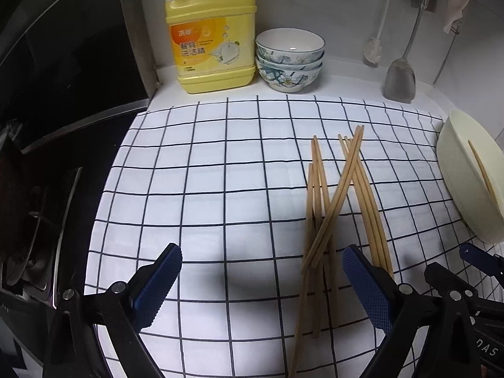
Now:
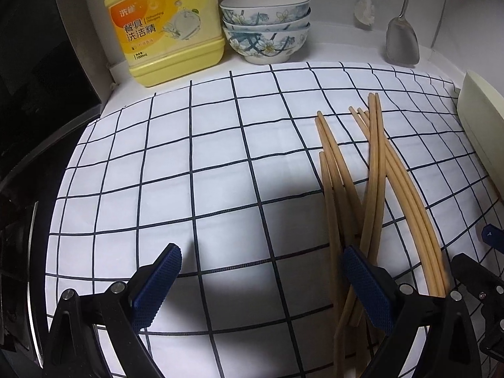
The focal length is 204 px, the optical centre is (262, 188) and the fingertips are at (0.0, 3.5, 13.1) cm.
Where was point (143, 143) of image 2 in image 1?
[189, 139]
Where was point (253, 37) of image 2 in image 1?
[277, 72]
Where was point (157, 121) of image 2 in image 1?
[200, 125]
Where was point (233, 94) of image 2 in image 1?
[258, 115]
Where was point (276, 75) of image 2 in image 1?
[290, 104]
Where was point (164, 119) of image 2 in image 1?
[206, 124]
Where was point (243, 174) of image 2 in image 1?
[258, 171]
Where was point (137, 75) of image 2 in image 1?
[184, 83]
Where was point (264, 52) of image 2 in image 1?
[284, 84]
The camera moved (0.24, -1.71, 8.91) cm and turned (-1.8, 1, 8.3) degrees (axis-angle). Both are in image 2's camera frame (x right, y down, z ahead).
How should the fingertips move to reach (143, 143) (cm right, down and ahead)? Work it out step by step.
Same point in image 1: (189, 139)
Lens distortion: too large to triangulate
Depth ≈ 17.2 cm
Right of the camera ≈ -11.7 cm
Down from the camera ≈ -4.4 cm
From the fingertips = (right, down, depth) - fingertips = (-11.7, -4.4, 17.2) - (0.0, 3.5, 13.1) = (-11.7, -7.9, 4.1) cm
Is that point where the fingertips would close? no
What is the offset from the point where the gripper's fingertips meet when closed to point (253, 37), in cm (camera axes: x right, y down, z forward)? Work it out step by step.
Same point in image 1: (277, 72)
Lens distortion: too large to triangulate
Depth ≈ 19.1 cm
Right of the camera ≈ -1.1 cm
Down from the camera ≈ -17.7 cm
From the fingertips = (right, down, depth) - fingertips = (-1.1, -17.7, 19.1) - (0.0, 3.5, 13.1) = (-1.1, -21.2, 6.0) cm
Is that point where the fingertips would close? no
